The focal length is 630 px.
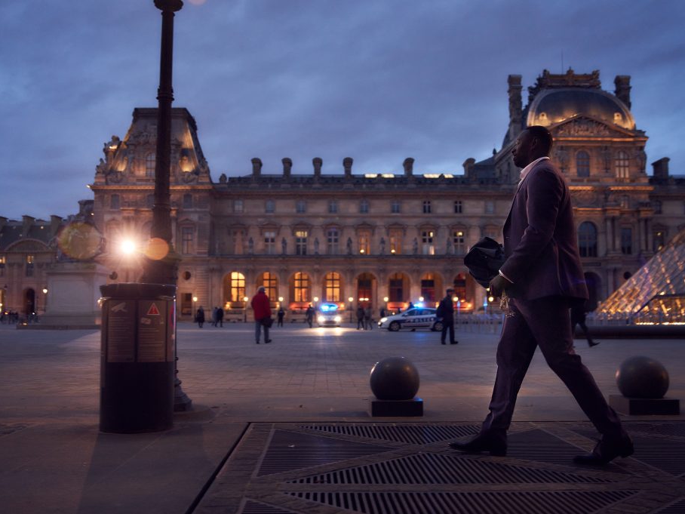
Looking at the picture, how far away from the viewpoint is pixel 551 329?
4.12 m

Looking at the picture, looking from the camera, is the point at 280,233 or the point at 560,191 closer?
the point at 560,191

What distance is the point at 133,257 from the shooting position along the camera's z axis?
56.4 metres

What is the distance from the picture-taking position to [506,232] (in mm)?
4624

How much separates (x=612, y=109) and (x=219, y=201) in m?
38.1

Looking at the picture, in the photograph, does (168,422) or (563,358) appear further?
(168,422)

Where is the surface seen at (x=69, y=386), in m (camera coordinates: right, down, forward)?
(-3.72, 1.77, 8.66)

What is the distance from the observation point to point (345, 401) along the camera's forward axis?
730cm

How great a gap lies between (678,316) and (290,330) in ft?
62.4

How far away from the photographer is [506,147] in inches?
2537

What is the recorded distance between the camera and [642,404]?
20.2 ft

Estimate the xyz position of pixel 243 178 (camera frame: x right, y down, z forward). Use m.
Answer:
(-9.62, -7.60, 61.48)

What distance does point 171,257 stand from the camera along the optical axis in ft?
20.5

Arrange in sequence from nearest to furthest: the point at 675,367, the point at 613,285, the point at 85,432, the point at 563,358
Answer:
1. the point at 563,358
2. the point at 85,432
3. the point at 675,367
4. the point at 613,285

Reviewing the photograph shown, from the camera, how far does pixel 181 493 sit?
353 cm

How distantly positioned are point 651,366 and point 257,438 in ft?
13.0

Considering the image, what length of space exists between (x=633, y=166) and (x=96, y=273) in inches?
1935

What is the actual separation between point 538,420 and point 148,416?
3498 millimetres

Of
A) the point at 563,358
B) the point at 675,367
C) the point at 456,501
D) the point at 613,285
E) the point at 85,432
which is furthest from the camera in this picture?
the point at 613,285

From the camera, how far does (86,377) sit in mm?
9849

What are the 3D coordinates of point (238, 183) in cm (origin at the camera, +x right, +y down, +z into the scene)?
(-1013, -717, 6151)

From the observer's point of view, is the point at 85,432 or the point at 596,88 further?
the point at 596,88

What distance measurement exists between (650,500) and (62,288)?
27289mm
